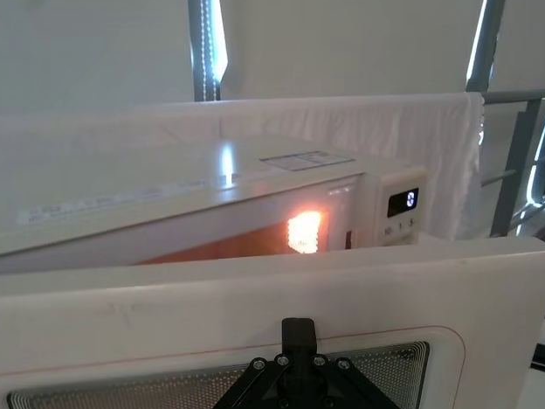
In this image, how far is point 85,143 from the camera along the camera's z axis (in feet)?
1.584

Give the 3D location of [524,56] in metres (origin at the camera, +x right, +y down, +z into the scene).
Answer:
(1.264, -0.744, 1.703)

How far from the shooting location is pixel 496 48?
1.529 metres

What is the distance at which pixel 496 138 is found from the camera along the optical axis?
1.503 m

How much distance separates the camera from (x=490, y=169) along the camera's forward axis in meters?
1.560

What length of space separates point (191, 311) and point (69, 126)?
16.33 inches

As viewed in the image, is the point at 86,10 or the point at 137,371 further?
the point at 86,10

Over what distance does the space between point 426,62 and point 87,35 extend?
1.148m

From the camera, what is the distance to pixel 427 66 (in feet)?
4.276

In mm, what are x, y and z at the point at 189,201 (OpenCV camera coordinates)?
(-62, -2, 263)

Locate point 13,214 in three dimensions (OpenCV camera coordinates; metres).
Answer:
(-0.177, 0.007, 0.237)

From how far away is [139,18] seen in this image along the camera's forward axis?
709 mm

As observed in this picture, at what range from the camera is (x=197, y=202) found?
10.25 inches

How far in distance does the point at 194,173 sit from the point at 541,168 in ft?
8.172

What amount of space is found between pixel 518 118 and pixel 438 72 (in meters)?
0.494

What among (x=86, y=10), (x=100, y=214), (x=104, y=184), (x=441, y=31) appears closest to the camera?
(x=100, y=214)

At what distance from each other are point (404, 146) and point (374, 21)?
441 millimetres

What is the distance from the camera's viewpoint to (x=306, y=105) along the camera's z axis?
2.320 feet

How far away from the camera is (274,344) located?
176 mm

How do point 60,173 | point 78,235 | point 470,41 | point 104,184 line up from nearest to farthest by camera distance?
point 78,235 < point 104,184 < point 60,173 < point 470,41

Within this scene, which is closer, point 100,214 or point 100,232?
point 100,232

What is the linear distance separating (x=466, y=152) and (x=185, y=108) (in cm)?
97.8
